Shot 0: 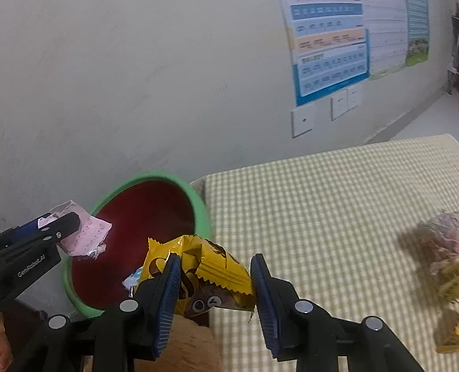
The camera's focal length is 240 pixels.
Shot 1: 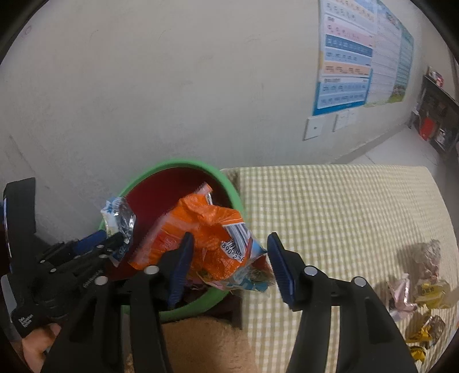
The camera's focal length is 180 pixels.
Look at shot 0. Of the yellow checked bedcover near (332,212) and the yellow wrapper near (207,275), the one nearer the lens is the yellow wrapper.
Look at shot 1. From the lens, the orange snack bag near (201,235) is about 13 centimeters away.
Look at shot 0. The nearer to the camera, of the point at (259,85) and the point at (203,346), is the point at (203,346).
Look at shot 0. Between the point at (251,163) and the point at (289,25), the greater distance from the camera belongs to the point at (251,163).
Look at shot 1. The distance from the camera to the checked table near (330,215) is 23 centimeters.
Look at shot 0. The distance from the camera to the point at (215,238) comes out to 31 centimeters.
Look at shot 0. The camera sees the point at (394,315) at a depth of 19 centimeters.
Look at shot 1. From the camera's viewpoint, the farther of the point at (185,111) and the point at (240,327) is the point at (185,111).
